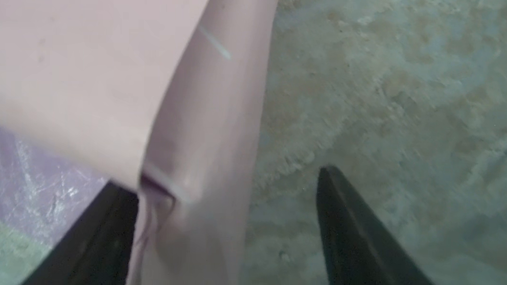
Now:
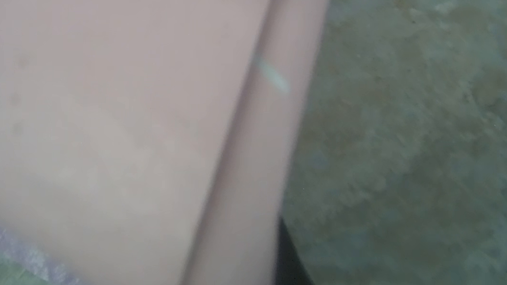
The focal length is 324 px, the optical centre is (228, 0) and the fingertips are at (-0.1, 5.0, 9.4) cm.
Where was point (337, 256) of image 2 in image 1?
[273, 214]
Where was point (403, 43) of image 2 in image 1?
[332, 47]
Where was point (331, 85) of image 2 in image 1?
[276, 79]
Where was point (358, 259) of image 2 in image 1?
[290, 216]
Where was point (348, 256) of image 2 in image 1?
[282, 214]
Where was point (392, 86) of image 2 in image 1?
[322, 80]
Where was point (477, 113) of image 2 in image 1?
[384, 103]
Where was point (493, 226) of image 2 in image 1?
[392, 190]
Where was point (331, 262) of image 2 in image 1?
[268, 219]
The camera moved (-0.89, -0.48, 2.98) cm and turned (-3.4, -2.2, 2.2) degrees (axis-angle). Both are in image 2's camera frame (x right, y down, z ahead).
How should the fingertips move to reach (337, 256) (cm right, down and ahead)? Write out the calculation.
Match in image 1: (273, 214)
Lens distortion: small
With the camera's turn undone = (273, 214) rotated by (3.4, 2.2, -2.2) degrees = (291, 187)
Parallax in y = 187 - 256 = -69 px
Pixels from centre = 187 - 0 = 187 px
Depth = (focal length × move down - pixels from centre × move ahead) / parallax = (324 × (-0.48) - 187 × 2.98) / (-69) = (-155.52 - 557.26) / (-69) = -712.78 / (-69) = 10.3 cm
Right of the camera ≈ 3.5 cm
Down from the camera ≈ 7.7 cm
Offset = (right, down, depth) - fingertips = (3.5, 7.7, 10.3) - (-0.1, 5.0, 9.4) = (3.6, 2.7, 0.9) cm
Is that point where the fingertips would close? no
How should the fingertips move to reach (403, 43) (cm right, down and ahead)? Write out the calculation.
Match in image 1: (332, 47)
Lens distortion: small
With the camera's turn undone = (332, 47) rotated by (3.4, 2.2, -2.2) degrees = (347, 24)
Parallax in x = 347 - 403 = -56 px
Pixels from centre = 347 - 228 = 119 px
Depth = (focal length × move right - pixels from centre × move ahead) / parallax = (324 × (-0.89) - 119 × 2.98) / (-56) = (-288.36 - 354.62) / (-56) = -642.98 / (-56) = 11.5 cm
Right of the camera = (x - centre x) × depth / focal length = (403 - 228) × 11.5 / 324 = 6.2 cm
Down from the camera = (y - centre y) × depth / focal length = (43 - 0) × 11.5 / 324 = 1.5 cm
Offset = (right, down, depth) - fingertips = (6.2, 1.5, 11.5) - (-0.1, 5.0, 9.4) = (6.3, -3.5, 2.1) cm
Is that point where the fingertips would close? no
